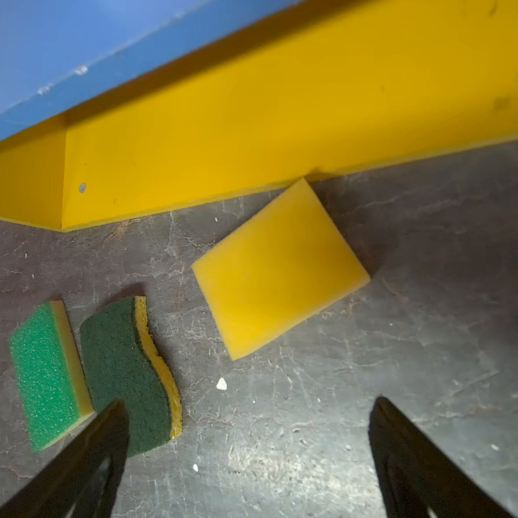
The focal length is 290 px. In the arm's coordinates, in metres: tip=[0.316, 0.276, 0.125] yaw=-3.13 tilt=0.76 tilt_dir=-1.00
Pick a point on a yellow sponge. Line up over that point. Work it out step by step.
Yellow sponge: pixel (283, 266)
Where the gripper would land: (322, 362)
Gap right in the image ≈ -0.015 m
Gap up in the image ≈ 0.057 m
Image right, in the arm's axes = (cos(yaw), sin(yaw)) = (cos(-3.13), sin(-3.13)) = (-1.000, -0.012)
Image up, in the arm's axes = (-sin(yaw), cos(yaw)) = (0.012, -1.000)
Move = gap right × image right + gap up × image up = -0.015 × (-1.000, -0.012) + 0.057 × (0.012, -1.000) = (0.016, -0.057) m
Target = tip + move = (0.316, 0.276) + (0.016, -0.057) = (0.332, 0.219) m
Length of the move = √(0.016² + (-0.057)²) = 0.059 m
Lined up before moving (within 0.02 m)? 0.059 ≥ 0.02, so no
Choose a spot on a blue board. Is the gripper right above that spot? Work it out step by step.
Blue board: pixel (41, 55)
Where the gripper would land: (322, 362)
Gap right in the image ≈ -0.072 m
Gap up in the image ≈ 0.125 m
Image right, in the arm's axes = (cos(yaw), sin(yaw)) = (cos(-3.13), sin(-3.13)) = (-1.000, -0.012)
Image up, in the arm's axes = (-sin(yaw), cos(yaw)) = (0.012, -1.000)
Move = gap right × image right + gap up × image up = -0.072 × (-1.000, -0.012) + 0.125 × (0.012, -1.000) = (0.073, -0.124) m
Target = tip + move = (0.316, 0.276) + (0.073, -0.124) = (0.389, 0.152) m
Length of the move = √(0.073² + (-0.124)²) = 0.144 m
Lined up (within 0.02 m)? 0.144 ≥ 0.02, so no
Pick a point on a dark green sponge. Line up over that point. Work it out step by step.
Dark green sponge: pixel (125, 367)
Where the gripper would land: (322, 362)
Gap right in the image ≈ -0.149 m
Gap up in the image ≈ -0.012 m
Image right, in the arm's axes = (cos(yaw), sin(yaw)) = (cos(-3.13), sin(-3.13)) = (-1.000, -0.012)
Image up, in the arm's axes = (-sin(yaw), cos(yaw)) = (0.012, -1.000)
Move = gap right × image right + gap up × image up = -0.149 × (-1.000, -0.012) + (-0.012) × (0.012, -1.000) = (0.149, 0.014) m
Target = tip + move = (0.316, 0.276) + (0.149, 0.014) = (0.465, 0.290) m
Length of the move = √(0.149² + 0.014²) = 0.150 m
Lined up before moving (within 0.02 m)? 0.150 ≥ 0.02, so no
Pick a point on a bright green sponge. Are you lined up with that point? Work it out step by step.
Bright green sponge: pixel (41, 344)
Where the gripper would land: (322, 362)
Gap right in the image ≈ -0.267 m
Gap up in the image ≈ -0.003 m
Image right, in the arm's axes = (cos(yaw), sin(yaw)) = (cos(-3.13), sin(-3.13)) = (-1.000, -0.012)
Image up, in the arm's axes = (-sin(yaw), cos(yaw)) = (0.012, -1.000)
Move = gap right × image right + gap up × image up = -0.267 × (-1.000, -0.012) + (-0.003) × (0.012, -1.000) = (0.267, 0.006) m
Target = tip + move = (0.316, 0.276) + (0.267, 0.006) = (0.583, 0.282) m
Length of the move = √(0.267² + 0.006²) = 0.267 m
Lined up (within 0.02 m)? 0.267 ≥ 0.02, so no
